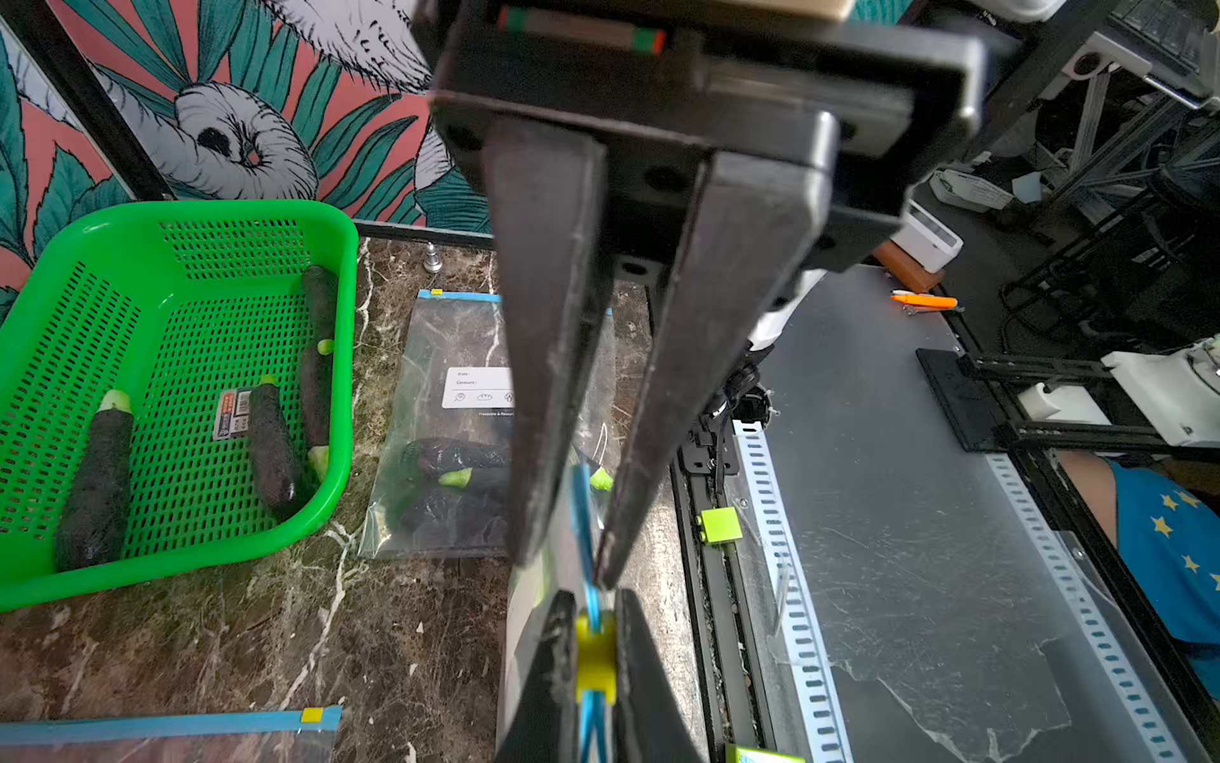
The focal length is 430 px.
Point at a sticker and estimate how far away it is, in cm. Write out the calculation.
Pixel: (230, 425)
Opposite edges: (229, 439), (235, 389)
Apparent size = √((235 − 229)² + (439 − 389)²) = 50 px
Actual size ≈ 5.3 cm
Depth = focal length × actual size ÷ apparent size = 430 × 5.3 ÷ 50 = 45.6 cm
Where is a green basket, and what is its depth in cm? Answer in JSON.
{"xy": [159, 308], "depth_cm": 49.1}
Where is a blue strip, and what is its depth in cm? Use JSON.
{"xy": [226, 724], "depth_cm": 32.4}
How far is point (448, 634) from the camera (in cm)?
38.0
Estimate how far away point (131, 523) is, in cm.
38.2
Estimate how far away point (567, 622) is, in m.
0.08
